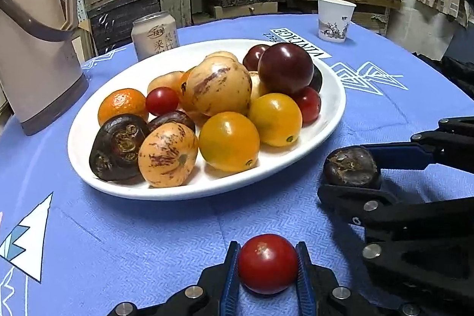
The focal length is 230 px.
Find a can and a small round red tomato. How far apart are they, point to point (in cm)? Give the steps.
Can: at (155, 35), depth ≈ 22.8 cm
Small round red tomato: at (267, 263), depth ≈ 9.9 cm
Offset across the image ≈ 27.3 cm
Depth offset = 22.8 - 9.9 = 12.9 cm
Straight-line distance = √(offset across the image² + depth offset²) = √(27.3² + 12.9²) = 30.2 cm
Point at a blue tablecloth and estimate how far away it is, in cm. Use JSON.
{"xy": [122, 235], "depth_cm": 13.5}
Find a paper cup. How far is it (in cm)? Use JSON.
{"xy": [335, 19], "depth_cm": 32.5}
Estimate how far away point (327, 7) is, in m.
0.310
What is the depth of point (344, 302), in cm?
7.1
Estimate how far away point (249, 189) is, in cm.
15.8
